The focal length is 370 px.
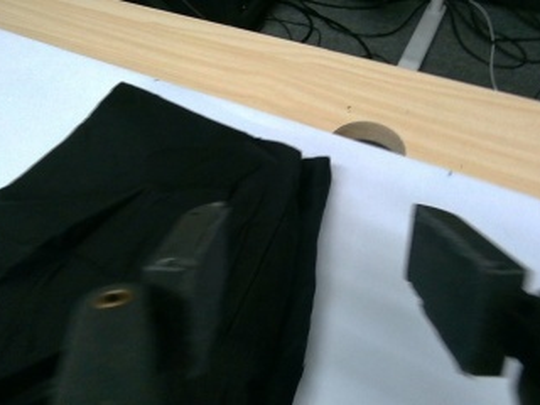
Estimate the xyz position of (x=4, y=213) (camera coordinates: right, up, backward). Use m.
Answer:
(-0.130, -0.005, -0.183)

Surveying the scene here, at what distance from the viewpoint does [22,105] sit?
0.854 ft

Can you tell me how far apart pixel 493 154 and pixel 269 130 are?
0.140 meters

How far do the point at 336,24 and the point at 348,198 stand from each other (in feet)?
4.509

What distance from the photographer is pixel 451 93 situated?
25.2 cm

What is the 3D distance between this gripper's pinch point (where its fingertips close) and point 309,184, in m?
0.075

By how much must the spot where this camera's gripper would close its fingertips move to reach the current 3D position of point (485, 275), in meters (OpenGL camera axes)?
(0.028, -0.007, 0.045)

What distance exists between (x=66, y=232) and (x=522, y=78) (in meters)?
1.376

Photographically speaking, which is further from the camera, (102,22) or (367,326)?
(102,22)

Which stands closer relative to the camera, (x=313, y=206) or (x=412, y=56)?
(x=313, y=206)

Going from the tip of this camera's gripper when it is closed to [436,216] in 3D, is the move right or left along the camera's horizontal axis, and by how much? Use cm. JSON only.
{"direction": "right", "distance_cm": 2.9}

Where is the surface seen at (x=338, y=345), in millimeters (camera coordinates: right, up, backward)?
(29, -60, -153)

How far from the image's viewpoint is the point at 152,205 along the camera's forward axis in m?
0.175

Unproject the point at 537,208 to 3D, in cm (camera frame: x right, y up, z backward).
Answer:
(13.3, -0.3, -17.6)

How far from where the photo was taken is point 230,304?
145 millimetres

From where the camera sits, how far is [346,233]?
0.180 meters

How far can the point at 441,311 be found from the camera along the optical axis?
82 mm

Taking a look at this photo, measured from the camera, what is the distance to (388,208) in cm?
18.6

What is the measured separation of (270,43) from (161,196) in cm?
18.7

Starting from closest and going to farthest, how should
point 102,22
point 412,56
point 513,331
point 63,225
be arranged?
point 513,331, point 63,225, point 102,22, point 412,56

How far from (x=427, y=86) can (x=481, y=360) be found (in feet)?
0.755

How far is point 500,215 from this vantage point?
176mm

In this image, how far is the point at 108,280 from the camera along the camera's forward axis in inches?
6.44

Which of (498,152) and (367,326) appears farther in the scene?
(498,152)

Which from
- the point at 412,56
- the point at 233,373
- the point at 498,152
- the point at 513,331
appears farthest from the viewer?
the point at 412,56

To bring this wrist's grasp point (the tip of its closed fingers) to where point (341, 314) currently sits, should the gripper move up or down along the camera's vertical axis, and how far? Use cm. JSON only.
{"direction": "down", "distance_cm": 4.3}

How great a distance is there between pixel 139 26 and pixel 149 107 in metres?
0.161
